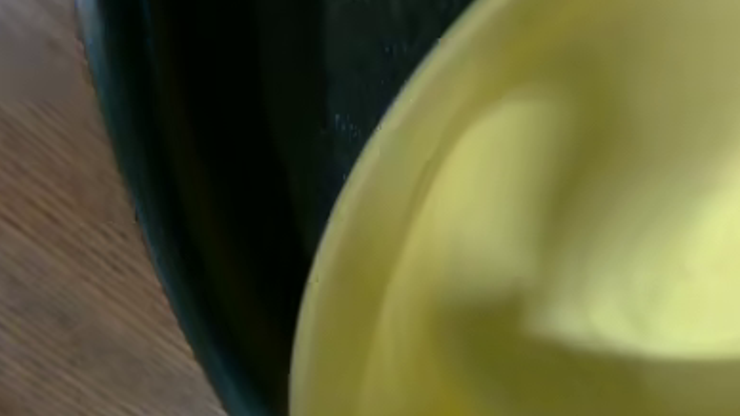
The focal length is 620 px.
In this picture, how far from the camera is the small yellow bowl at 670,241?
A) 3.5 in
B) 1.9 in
A)
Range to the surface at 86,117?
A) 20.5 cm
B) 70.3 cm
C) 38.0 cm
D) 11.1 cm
D)
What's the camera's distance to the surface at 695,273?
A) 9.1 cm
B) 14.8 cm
A)
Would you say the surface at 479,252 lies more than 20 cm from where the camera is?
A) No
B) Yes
A)
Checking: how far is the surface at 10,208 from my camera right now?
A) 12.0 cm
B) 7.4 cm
A)
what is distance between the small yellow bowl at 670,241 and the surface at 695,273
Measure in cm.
0.7 cm
